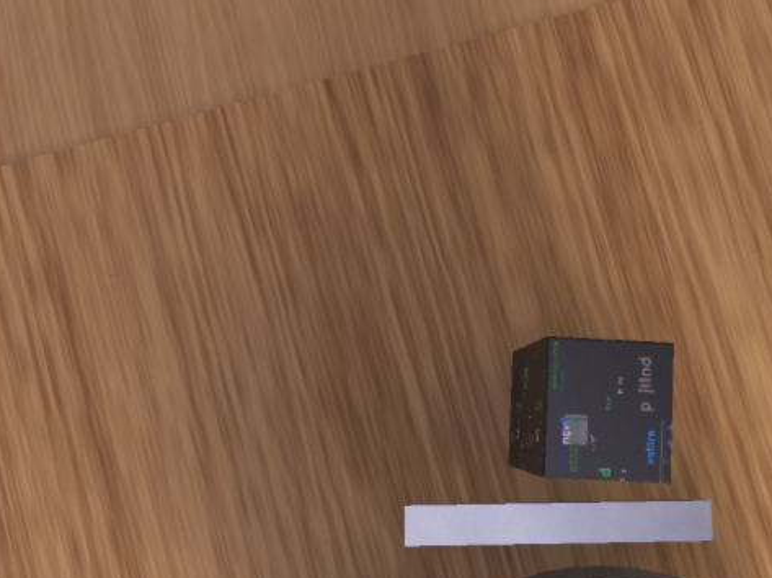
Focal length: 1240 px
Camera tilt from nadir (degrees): 6
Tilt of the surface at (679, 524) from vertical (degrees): 90
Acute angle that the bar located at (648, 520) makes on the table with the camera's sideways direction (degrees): 1
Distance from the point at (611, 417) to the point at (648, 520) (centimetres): 9.9
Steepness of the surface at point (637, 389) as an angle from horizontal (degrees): 0
